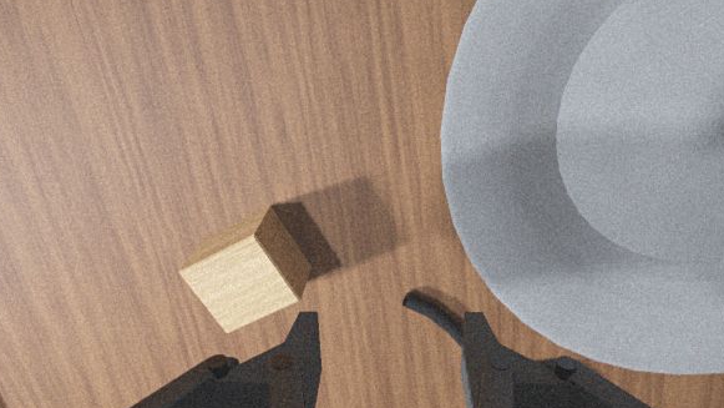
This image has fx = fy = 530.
[INFO] horizontal and vertical fingertip correction for the plate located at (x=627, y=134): right 0.088 m / up 0.037 m
[INFO] horizontal and vertical fingertip correction for point (x=254, y=49): left 0.050 m / up 0.066 m
[INFO] horizontal and vertical fingertip correction for point (x=395, y=399): right 0.003 m / down 0.100 m
[INFO] the block left/right of gripper: left
[INFO] hand lateral shift for point (x=263, y=281): left 0.049 m
[INFO] fingertips to the block along approach axis: 0.054 m
[INFO] forward gripper travel left to the plate: 0.074 m
